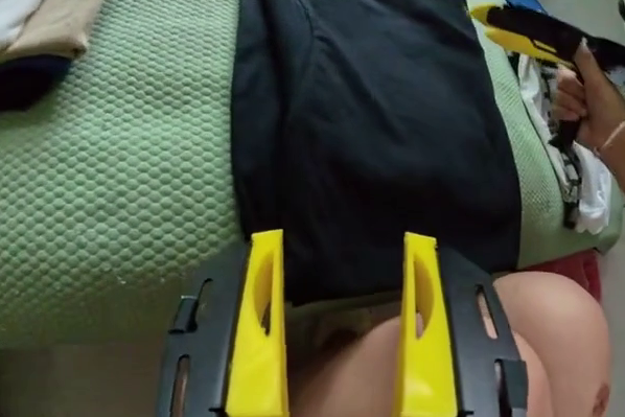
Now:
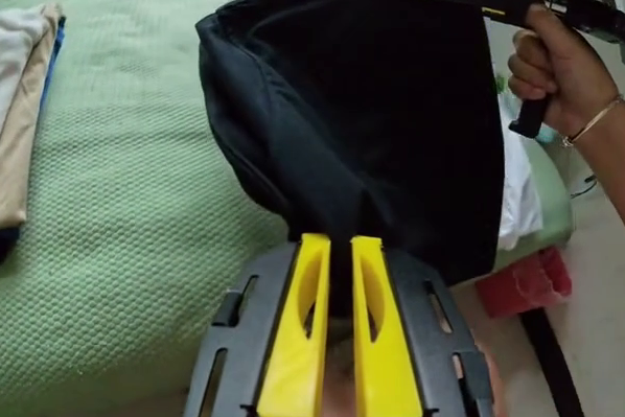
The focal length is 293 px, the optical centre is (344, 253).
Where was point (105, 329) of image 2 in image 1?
[179, 219]
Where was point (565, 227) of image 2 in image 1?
[614, 232]
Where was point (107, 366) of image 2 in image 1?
[169, 275]
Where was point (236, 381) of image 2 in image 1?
moved
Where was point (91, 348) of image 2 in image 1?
[150, 245]
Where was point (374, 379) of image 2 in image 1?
moved
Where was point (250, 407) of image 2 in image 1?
on the gripper
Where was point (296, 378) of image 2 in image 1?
moved
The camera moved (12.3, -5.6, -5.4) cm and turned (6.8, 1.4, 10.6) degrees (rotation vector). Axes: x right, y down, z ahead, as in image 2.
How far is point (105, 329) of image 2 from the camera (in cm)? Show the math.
Match in image 1: (179, 219)
Lens distortion: too large to triangulate
Estimated depth ≈ 22.4 cm
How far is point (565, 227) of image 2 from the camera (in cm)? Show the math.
Match in image 1: (614, 232)
Lens distortion: too large to triangulate
Estimated depth ≈ 83.1 cm
